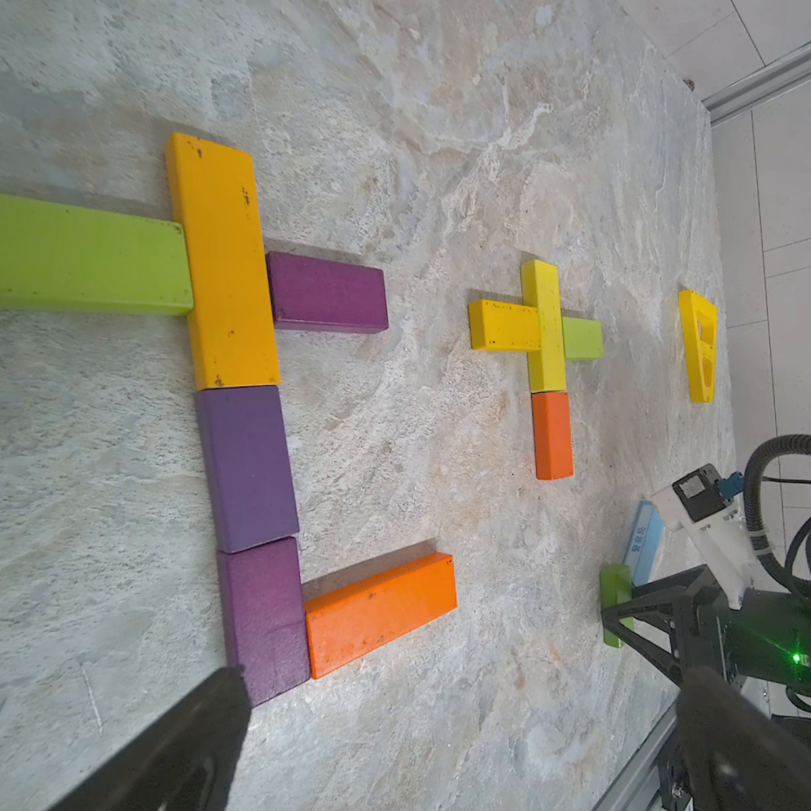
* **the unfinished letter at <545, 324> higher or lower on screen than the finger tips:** higher
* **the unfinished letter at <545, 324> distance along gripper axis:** 262 mm
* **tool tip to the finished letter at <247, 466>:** 125 mm
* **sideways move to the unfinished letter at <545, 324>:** 58 mm to the right
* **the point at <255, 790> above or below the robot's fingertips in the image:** below
